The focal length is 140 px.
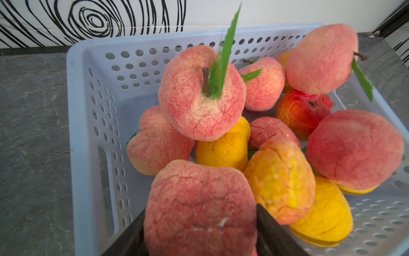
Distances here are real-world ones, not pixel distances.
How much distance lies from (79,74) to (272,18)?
0.38m

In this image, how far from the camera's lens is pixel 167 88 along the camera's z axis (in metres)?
0.10

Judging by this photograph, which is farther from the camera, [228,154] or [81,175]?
[228,154]

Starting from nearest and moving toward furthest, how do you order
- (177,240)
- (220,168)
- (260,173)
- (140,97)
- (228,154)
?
(177,240) < (220,168) < (260,173) < (228,154) < (140,97)

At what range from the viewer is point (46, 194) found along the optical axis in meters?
0.16

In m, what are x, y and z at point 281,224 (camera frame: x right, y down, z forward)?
(0.064, 0.072, 0.116)

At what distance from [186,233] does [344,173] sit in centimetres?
15.9

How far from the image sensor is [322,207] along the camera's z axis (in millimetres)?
135

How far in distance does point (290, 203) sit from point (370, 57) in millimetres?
500

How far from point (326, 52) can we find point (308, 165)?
110 millimetres

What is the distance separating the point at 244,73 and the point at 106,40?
0.16 meters

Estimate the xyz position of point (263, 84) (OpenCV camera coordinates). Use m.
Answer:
(0.077, -0.054, 0.183)

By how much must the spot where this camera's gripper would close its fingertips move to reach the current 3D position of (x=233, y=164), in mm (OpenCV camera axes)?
(30, -18, 46)

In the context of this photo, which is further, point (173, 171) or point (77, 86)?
point (77, 86)

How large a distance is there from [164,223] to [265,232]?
0.169 ft

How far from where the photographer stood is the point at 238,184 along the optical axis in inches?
3.12

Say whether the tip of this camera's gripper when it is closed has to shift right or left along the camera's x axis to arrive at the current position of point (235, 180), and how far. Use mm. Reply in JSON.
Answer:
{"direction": "right", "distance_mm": 18}

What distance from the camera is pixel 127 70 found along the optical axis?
170 mm

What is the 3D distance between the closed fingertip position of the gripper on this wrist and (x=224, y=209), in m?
0.03

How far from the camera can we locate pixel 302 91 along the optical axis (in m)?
0.18

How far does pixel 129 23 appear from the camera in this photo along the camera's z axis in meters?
0.25

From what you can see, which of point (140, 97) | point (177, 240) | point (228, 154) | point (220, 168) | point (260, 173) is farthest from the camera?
point (140, 97)

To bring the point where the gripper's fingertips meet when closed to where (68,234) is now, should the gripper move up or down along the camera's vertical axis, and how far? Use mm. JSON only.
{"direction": "down", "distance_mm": 53}

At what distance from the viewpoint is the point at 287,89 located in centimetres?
20.6

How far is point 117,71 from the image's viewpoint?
0.17m

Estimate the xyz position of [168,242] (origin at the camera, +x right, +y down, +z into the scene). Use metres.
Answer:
(-0.015, 0.047, 0.064)

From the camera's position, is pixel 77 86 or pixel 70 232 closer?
pixel 77 86
